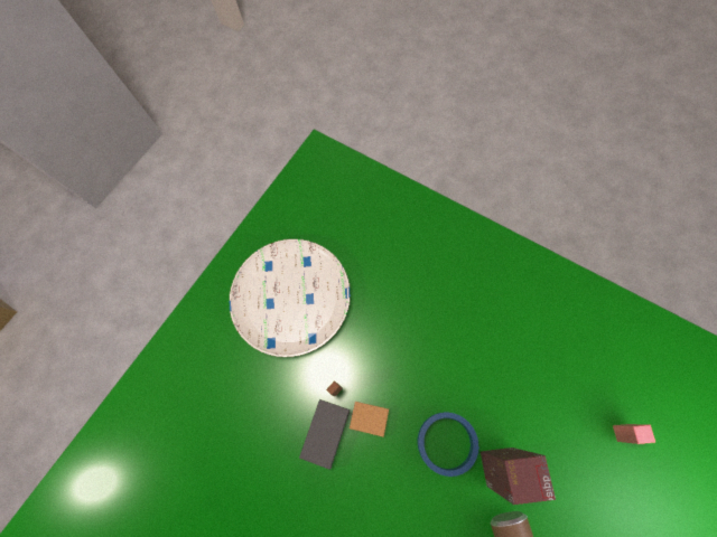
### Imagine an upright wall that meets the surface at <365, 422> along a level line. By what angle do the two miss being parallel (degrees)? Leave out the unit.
90

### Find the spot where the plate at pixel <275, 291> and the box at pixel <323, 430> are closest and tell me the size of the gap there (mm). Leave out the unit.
79

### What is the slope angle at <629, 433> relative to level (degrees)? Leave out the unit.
89

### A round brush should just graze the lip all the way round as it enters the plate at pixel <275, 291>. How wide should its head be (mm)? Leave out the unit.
211

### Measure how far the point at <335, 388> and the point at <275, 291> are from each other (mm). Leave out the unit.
219

